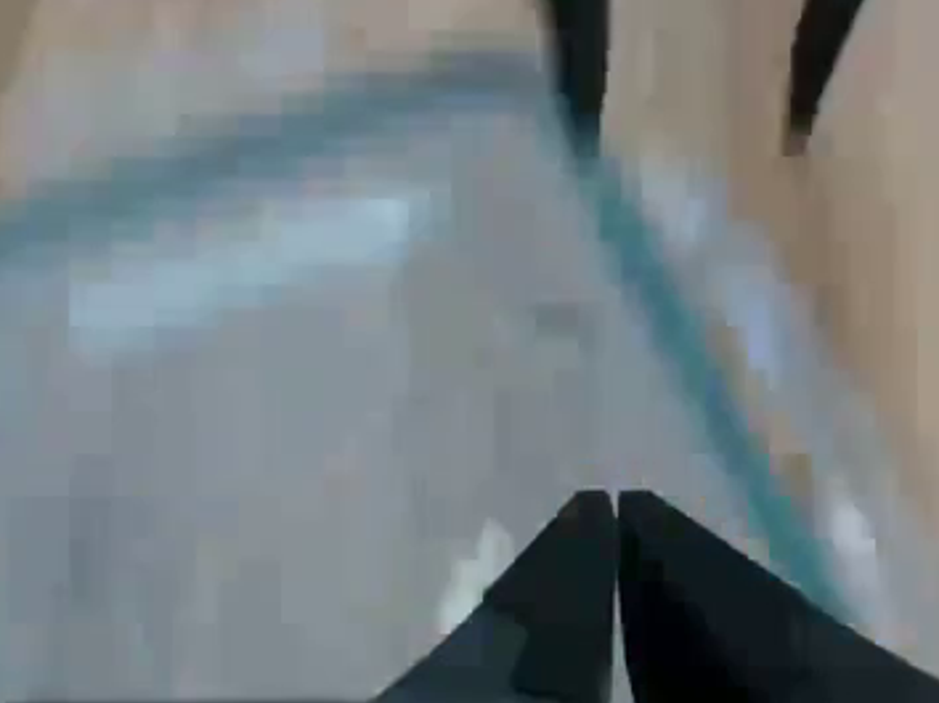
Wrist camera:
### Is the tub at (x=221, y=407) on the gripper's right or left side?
Left

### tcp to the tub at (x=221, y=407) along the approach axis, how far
Around 5.1in

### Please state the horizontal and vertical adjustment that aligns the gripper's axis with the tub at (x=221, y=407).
Left by 4.0in / down by 1.3in

